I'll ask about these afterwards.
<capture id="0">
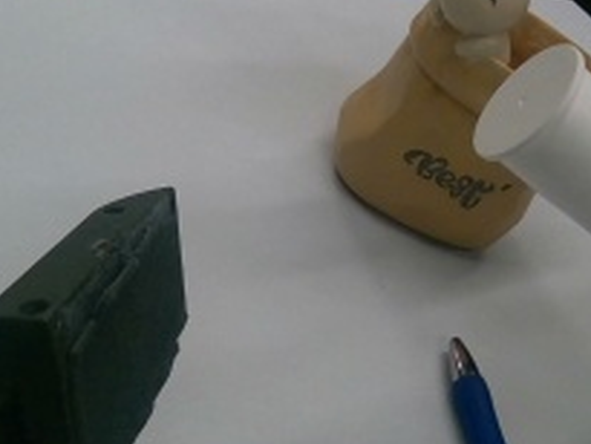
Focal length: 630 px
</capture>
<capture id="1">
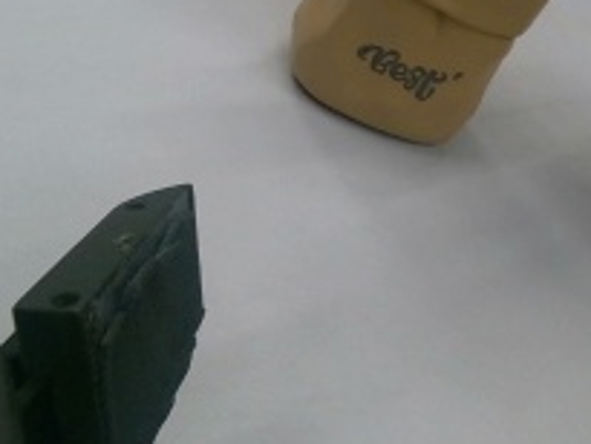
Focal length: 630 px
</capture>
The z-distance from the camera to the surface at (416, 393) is 181 millimeters.
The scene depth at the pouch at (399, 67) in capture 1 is 228 millimeters.
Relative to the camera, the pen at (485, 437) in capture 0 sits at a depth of 183 millimeters.
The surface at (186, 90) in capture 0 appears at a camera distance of 255 millimeters.
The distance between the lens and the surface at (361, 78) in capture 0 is 315 millimeters.
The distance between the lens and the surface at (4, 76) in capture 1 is 208 millimeters.
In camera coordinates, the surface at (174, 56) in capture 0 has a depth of 268 millimeters.
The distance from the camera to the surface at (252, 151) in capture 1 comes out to 225 millimeters.
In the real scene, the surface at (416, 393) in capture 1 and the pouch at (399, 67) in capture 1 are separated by 117 millimeters, point to point.
